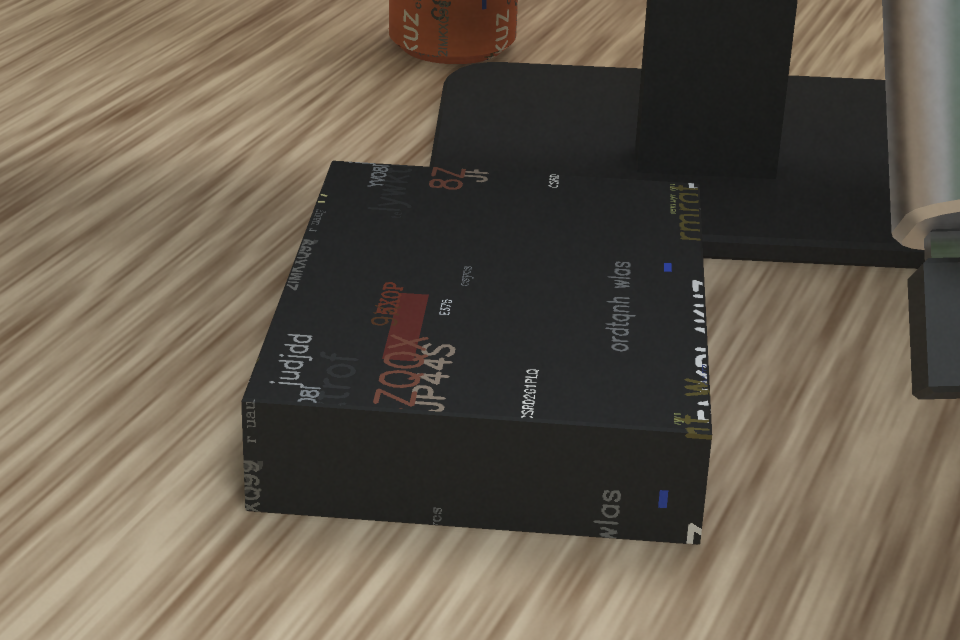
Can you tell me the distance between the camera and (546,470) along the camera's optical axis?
517mm

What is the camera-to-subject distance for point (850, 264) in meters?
0.68

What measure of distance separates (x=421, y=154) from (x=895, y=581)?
316mm

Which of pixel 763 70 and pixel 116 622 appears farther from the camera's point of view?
pixel 763 70

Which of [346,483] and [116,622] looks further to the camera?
[346,483]

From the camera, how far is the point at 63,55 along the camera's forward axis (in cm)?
84.4

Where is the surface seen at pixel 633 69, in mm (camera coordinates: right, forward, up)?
(69, 824, 113)

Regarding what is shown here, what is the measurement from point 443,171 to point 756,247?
0.12 metres

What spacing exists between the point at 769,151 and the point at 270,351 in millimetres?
263

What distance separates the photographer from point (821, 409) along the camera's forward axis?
0.59 m

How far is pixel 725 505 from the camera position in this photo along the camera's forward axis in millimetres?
544

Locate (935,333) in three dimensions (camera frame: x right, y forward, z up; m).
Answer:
(0.079, 0.316, -0.002)

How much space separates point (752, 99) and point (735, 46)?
23 mm

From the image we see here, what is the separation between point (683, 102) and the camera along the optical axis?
0.71 metres

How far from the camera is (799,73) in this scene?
2.800 feet

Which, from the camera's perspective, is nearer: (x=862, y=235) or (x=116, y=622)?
(x=116, y=622)

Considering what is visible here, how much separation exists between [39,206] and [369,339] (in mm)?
216

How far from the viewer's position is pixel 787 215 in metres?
0.70

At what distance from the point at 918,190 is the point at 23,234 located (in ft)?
1.46

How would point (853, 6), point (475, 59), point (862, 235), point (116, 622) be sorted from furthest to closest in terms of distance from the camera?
point (853, 6)
point (475, 59)
point (862, 235)
point (116, 622)

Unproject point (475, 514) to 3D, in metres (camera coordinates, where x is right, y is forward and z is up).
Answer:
(-0.001, 0.527, -0.056)

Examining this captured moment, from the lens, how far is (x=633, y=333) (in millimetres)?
554

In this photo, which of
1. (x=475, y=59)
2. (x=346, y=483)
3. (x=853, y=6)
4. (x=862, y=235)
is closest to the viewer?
(x=346, y=483)
